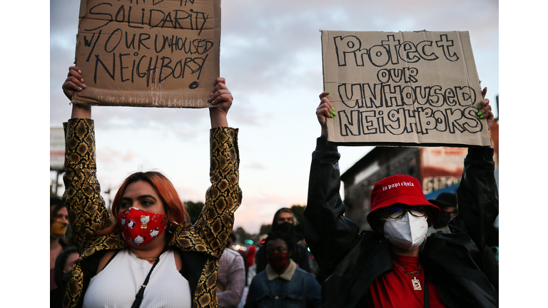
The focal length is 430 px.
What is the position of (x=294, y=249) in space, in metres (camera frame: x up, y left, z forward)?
(-1.16, -0.25, 5.19)

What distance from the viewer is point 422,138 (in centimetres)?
297

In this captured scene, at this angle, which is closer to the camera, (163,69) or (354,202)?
(163,69)

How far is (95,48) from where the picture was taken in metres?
3.03

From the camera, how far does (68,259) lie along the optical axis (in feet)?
13.3

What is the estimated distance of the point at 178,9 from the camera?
320 centimetres

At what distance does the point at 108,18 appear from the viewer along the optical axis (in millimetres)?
3094

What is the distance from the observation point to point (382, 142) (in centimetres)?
295

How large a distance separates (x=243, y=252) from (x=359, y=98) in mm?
8864

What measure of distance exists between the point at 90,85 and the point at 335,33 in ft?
5.91

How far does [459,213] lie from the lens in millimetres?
2846

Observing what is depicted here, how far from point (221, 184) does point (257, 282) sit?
2434 millimetres

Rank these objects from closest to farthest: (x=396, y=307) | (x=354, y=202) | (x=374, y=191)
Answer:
(x=396, y=307) < (x=374, y=191) < (x=354, y=202)

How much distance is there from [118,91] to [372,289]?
2.10 meters

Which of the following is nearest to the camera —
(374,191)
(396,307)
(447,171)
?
(396,307)

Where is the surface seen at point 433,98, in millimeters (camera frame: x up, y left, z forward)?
(406, -1155, 3117)

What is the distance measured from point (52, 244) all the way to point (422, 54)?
418cm

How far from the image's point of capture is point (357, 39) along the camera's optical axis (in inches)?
129

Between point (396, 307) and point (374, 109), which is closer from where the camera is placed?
point (396, 307)

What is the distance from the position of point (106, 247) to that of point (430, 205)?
198cm

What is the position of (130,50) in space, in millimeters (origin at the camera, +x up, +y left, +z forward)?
(734, 1024, 3064)

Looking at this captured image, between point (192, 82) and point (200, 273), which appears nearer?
point (200, 273)

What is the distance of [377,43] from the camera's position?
3291mm
